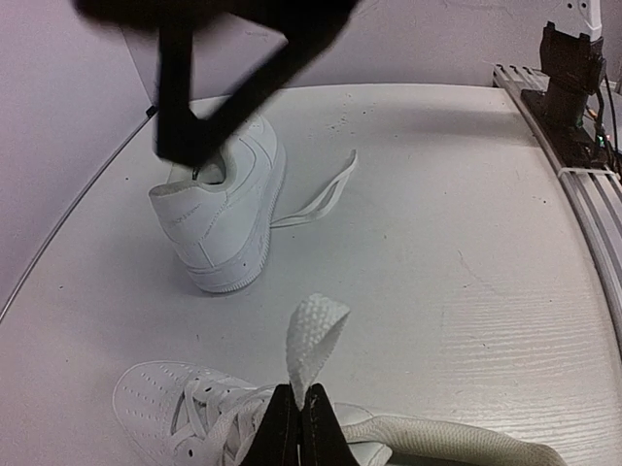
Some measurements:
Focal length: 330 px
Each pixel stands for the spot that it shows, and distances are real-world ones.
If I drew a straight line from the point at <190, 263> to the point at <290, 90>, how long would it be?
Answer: Approximately 42.8cm.
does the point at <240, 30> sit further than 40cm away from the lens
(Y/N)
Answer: Y.
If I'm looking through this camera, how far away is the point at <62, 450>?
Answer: Approximately 20.0cm.
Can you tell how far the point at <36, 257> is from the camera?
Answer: Approximately 39.9cm.
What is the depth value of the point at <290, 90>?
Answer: Approximately 57.9cm.
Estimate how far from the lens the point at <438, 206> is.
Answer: Approximately 32.4cm.
